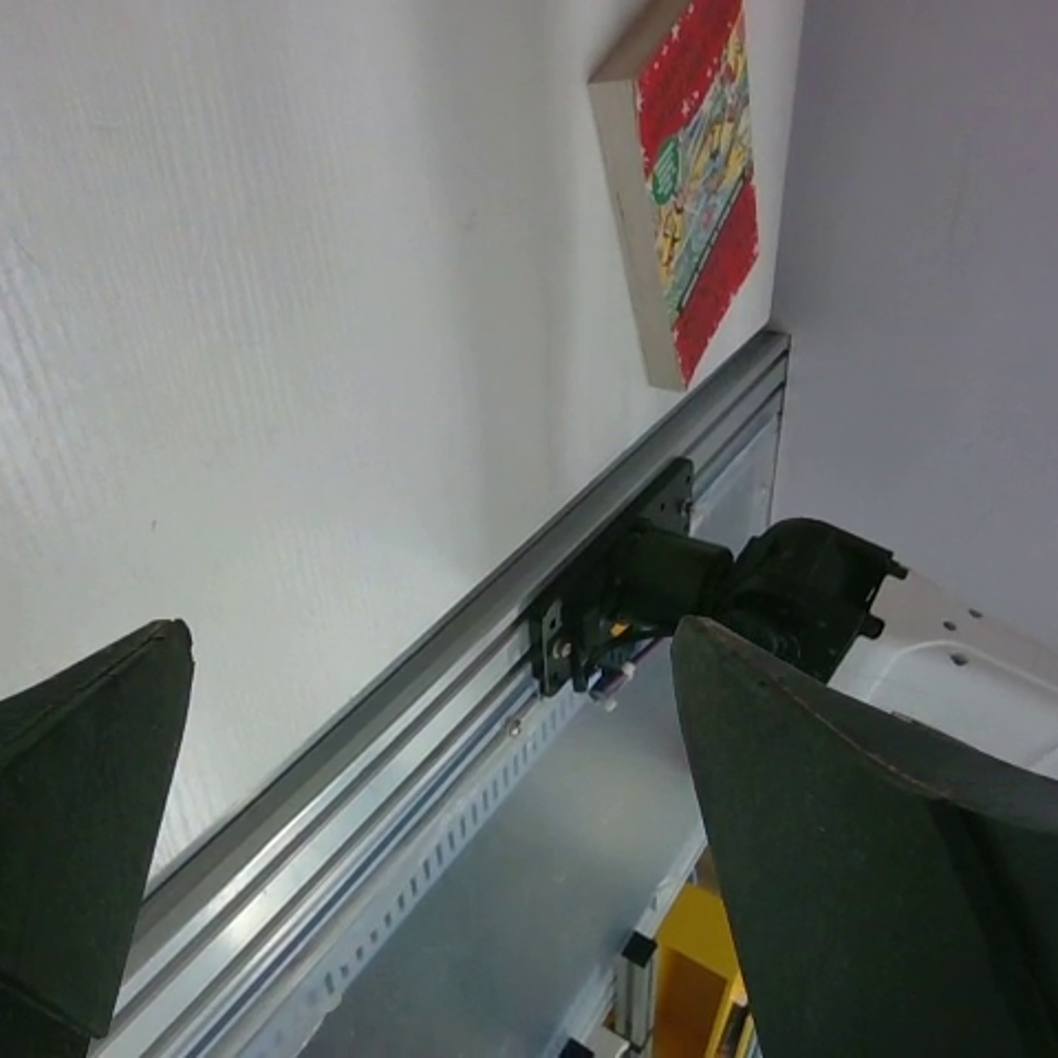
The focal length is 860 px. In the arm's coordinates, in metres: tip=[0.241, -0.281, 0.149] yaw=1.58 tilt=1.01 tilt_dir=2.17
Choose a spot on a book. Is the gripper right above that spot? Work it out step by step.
Book: pixel (668, 93)
Where the gripper would land: (25, 491)
Error right in the picture ≈ 0.327 m
Error up in the picture ≈ 0.114 m
Picture right, in the arm's axes = (cos(yaw), sin(yaw)) = (cos(1.58), sin(1.58)) = (-0.009, 1.000)
Picture up, in the arm's axes = (-sin(yaw), cos(yaw)) = (-1.000, -0.009)
Move = error right × picture right + error up × picture up = 0.327 × (-0.009, 1.000) + 0.114 × (-1.000, -0.009) = (-0.117, 0.326) m
Target = tip + move = (0.241, -0.281) + (-0.117, 0.326) = (0.124, 0.045) m
Length of the move = √((-0.117)² + 0.326²) = 0.346 m
Lined up (within 0.02 m)? 0.346 ≥ 0.02, so no
